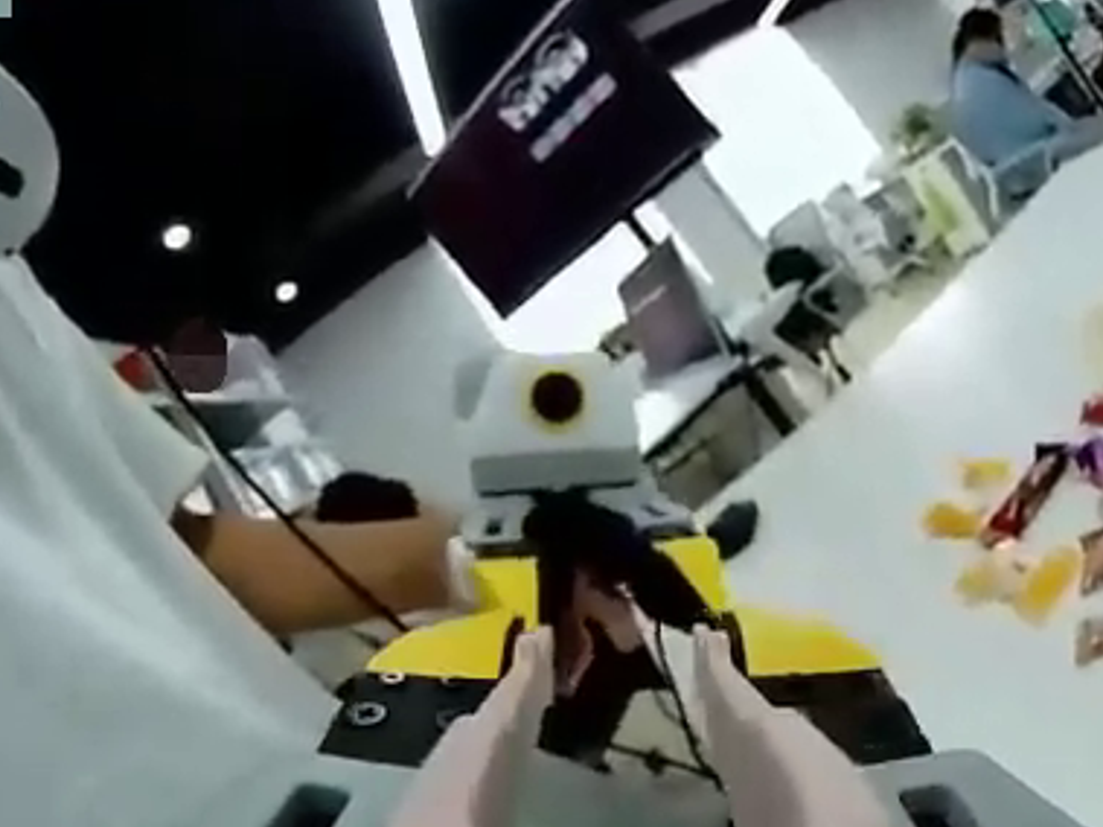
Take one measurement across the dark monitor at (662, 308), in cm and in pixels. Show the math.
Actual size ≈ 21.5 cm
Edges: (641, 262), (690, 365)
Apparent size = √((690 - 641)² + (365 - 262)²) = 114 px
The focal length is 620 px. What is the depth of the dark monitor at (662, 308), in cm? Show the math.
Depth = focal length × actual size / apparent size = 620 × 21.5 / 114 = 116.9 cm
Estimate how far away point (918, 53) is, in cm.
532.4
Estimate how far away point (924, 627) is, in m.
0.334
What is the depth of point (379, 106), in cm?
332.2
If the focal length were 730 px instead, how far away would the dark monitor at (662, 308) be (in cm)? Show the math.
Depth = focal length × actual size / apparent size = 730 × 21.5 / 114 = 137.7 cm
